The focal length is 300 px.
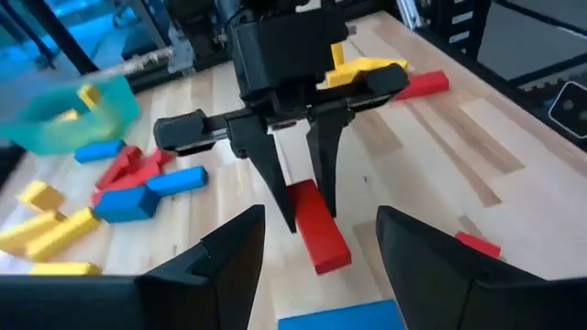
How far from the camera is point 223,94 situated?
20.08 inches

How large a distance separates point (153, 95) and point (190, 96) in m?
0.096

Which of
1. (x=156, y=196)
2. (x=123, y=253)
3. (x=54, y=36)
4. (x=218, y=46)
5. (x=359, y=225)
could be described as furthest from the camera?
(x=54, y=36)

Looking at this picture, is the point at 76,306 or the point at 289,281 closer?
the point at 76,306

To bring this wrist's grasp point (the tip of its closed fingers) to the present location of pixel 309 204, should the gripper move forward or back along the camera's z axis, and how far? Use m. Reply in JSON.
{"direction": "forward", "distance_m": 0.109}

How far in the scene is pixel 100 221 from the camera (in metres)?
0.366

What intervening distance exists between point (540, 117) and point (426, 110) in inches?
4.47

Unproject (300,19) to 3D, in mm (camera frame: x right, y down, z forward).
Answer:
(2, -74, 147)

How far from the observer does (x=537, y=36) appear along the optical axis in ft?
5.778

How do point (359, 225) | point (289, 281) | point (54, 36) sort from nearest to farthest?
point (289, 281)
point (359, 225)
point (54, 36)

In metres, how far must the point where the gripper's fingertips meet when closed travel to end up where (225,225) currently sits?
0.039

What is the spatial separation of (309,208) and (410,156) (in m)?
0.163

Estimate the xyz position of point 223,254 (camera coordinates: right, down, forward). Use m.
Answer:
(-0.017, 0.020, 0.067)

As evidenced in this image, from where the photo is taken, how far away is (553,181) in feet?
0.866

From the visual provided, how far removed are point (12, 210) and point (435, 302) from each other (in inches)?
22.42

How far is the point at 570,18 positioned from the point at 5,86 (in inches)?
204.51

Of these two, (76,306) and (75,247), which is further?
(75,247)

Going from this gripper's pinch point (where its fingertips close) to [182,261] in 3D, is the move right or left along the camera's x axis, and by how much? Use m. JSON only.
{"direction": "left", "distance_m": 0.035}

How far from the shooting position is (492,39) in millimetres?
1850

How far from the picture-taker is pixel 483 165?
0.963ft

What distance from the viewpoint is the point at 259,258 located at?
9.3cm

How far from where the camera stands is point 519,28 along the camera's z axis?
186.6cm

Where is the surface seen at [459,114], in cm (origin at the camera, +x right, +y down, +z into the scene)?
(19.2, -6.4, 34.9)

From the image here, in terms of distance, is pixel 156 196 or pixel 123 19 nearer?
pixel 156 196

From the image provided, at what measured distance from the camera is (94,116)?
45.5cm

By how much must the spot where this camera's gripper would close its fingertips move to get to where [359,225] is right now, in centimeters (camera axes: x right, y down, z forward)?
(5.0, 3.5, 17.3)

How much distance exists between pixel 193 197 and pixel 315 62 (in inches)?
10.30
